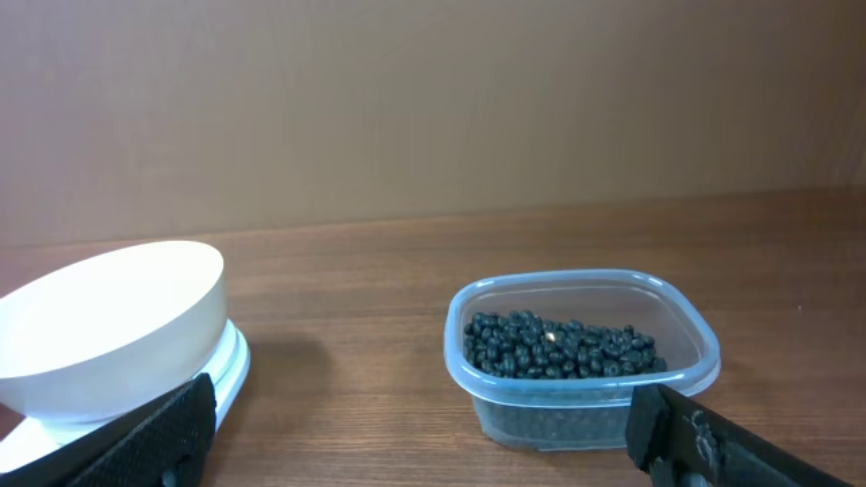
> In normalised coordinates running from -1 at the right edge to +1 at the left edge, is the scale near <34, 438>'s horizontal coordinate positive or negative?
positive
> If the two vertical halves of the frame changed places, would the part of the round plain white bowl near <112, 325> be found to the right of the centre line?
yes
